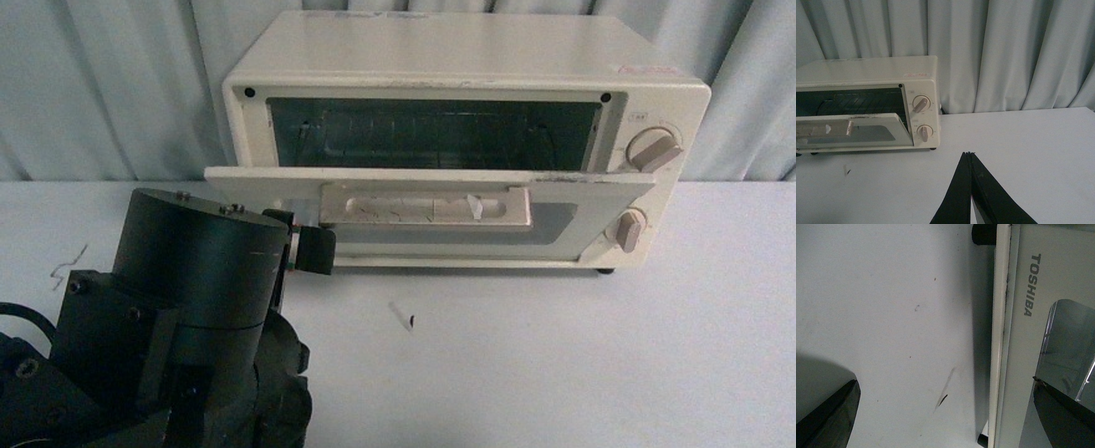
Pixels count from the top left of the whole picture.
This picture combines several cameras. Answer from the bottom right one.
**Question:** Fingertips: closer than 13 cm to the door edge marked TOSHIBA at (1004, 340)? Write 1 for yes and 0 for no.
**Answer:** 1

